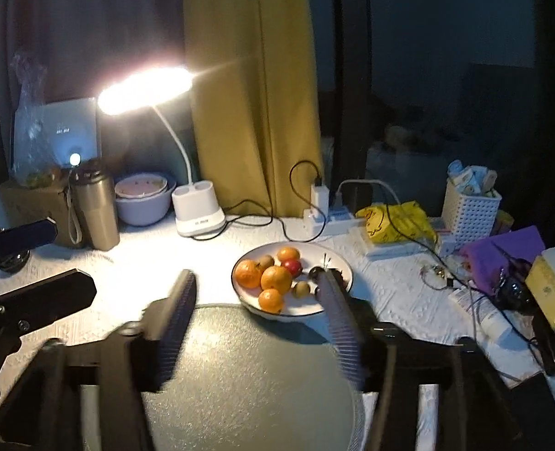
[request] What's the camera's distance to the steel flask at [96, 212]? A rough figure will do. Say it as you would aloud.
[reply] seventeen inches
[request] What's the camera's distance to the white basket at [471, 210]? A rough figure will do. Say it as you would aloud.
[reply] seventeen inches
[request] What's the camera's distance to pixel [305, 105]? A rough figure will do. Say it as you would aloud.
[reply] eighteen inches
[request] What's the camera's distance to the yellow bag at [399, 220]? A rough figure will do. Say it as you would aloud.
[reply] nineteen inches
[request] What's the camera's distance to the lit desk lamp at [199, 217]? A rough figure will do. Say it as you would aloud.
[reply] twenty-three inches
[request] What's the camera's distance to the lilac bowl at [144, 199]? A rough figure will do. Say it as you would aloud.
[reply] twenty inches
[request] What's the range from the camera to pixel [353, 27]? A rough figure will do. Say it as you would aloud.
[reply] eighteen inches
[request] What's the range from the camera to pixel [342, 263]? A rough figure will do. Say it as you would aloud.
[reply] seventeen inches
